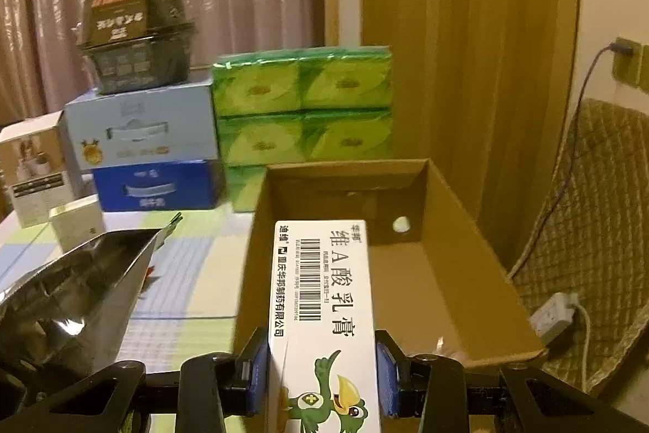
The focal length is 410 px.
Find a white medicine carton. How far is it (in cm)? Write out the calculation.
Position in the image: (323, 301)
Edges: (267, 339), (374, 333)
Size in the image = √((374 − 267)² + (339 − 333)²) = 107 px
True size ≈ 3.6 cm
Depth = focal length × true size / size in the image = 410 × 3.6 / 107 = 13.8 cm
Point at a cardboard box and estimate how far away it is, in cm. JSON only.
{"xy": [477, 279], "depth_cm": 38.0}
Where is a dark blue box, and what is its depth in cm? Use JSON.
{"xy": [155, 185], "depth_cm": 67.9}
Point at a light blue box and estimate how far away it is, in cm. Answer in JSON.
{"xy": [141, 125], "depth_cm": 61.8}
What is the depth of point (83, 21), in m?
0.529
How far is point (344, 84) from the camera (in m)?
0.573
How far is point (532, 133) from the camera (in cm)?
87.1
